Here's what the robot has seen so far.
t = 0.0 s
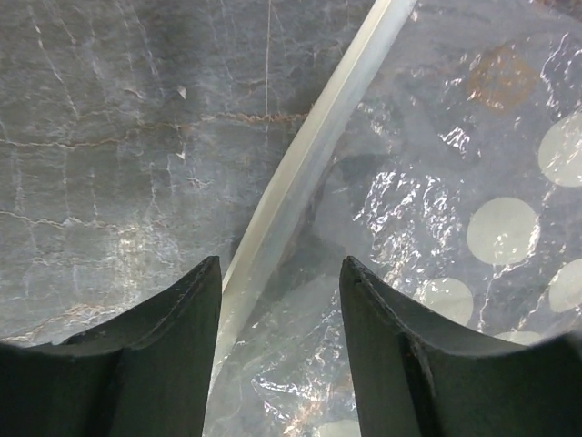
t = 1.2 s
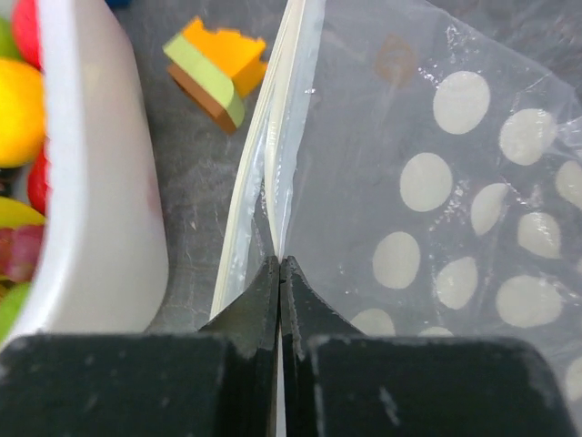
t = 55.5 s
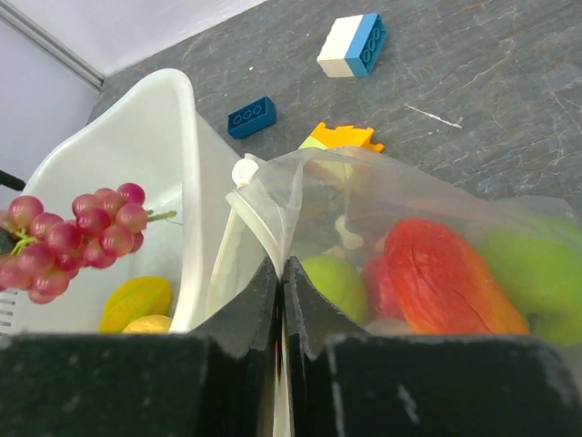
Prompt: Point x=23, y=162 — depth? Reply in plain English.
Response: Roughly 31.3 in.

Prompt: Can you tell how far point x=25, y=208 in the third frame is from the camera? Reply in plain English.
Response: Roughly 9.0 in from the viewpoint.

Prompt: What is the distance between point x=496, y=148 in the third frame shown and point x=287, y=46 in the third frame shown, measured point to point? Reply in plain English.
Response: roughly 13.5 in

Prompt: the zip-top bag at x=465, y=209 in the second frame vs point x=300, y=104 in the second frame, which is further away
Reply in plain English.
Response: The zip-top bag at x=465, y=209 in the second frame is the more distant one.

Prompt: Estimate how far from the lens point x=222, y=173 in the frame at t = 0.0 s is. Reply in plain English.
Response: 6.2 in, roughly.

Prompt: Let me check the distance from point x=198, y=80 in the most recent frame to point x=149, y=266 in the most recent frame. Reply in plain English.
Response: Straight line: 12.9 in.

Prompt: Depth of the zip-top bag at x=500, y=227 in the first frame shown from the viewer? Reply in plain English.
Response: I'd estimate 6.5 in.

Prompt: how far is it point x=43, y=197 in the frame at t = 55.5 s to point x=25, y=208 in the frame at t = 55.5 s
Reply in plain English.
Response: Straight line: 11.2 in.

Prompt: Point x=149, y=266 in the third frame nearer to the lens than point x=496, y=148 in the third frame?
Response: No.

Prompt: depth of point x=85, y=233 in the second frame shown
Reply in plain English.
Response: Point x=85, y=233 in the second frame shown sits about 6.0 in away.

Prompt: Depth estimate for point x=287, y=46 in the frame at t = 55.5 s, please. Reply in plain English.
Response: Around 22.2 in.

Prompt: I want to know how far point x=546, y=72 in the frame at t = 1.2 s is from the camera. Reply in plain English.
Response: That's 11.3 in.

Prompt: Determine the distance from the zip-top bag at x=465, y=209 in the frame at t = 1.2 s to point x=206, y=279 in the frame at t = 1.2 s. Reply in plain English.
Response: 7.5 in or so.

